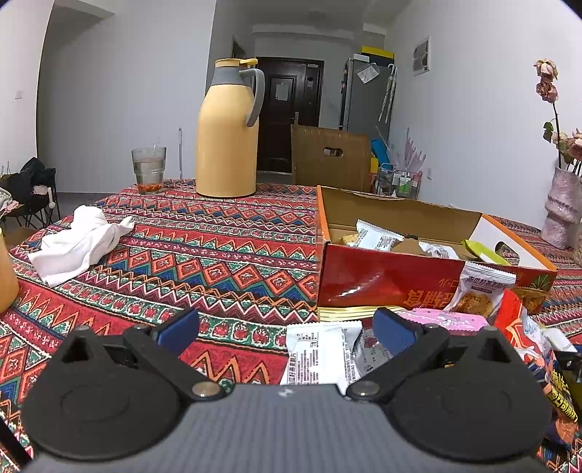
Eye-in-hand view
<question>How far back from the point at [345, 346] is the point at [323, 313] along the optical axis?
[A] 66mm [B] 106mm</question>
<answer>[A] 66mm</answer>
<question>What's nearer the camera in this picture, the point at [110, 82] or the point at [158, 174]?
[A] the point at [110, 82] [B] the point at [158, 174]</question>
<answer>[B] the point at [158, 174]</answer>
<question>whats closer to the camera the point at [259, 449] or the point at [363, 207]
[A] the point at [363, 207] [B] the point at [259, 449]</question>
<answer>[B] the point at [259, 449]</answer>
<question>What depth does the camera see the point at [339, 29] at?
[A] 1994mm [B] 3404mm</question>
<answer>[B] 3404mm</answer>
